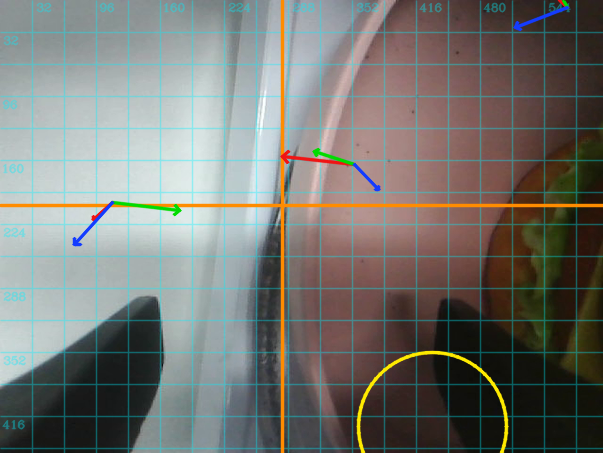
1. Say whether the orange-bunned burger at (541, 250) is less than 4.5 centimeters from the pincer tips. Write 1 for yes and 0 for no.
0
